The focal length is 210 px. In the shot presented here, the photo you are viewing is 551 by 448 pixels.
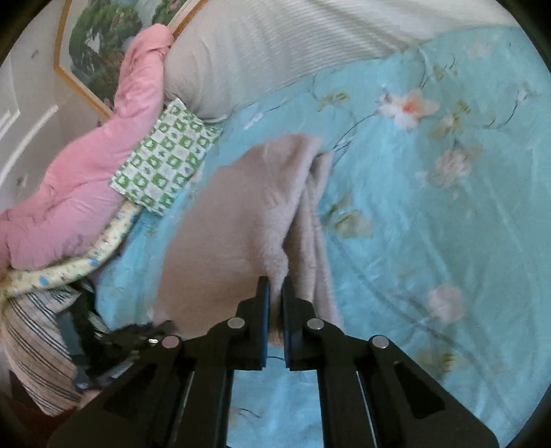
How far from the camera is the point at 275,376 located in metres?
0.168

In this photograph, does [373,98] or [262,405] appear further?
[373,98]

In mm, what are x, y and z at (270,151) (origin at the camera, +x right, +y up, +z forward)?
(-5, 110, 285)

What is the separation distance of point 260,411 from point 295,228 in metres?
0.188

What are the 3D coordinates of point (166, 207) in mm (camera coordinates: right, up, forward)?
(-325, 69, 591)

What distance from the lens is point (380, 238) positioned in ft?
0.619

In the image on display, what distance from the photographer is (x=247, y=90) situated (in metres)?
0.553

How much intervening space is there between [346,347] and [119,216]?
0.749 meters

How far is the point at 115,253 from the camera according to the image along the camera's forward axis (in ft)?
2.032

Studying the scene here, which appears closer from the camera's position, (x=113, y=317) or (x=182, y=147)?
(x=113, y=317)

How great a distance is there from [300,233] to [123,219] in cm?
65.7

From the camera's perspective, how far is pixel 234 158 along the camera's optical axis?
50.1 centimetres

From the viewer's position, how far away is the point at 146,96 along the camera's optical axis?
0.486 metres

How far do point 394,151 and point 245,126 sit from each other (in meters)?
0.417

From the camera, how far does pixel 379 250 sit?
18.3cm

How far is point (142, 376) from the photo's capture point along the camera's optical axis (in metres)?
0.052

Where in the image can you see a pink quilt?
[86,179]

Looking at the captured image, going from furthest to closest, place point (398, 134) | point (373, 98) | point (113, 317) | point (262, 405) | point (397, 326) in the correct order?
point (113, 317) → point (373, 98) → point (398, 134) → point (262, 405) → point (397, 326)
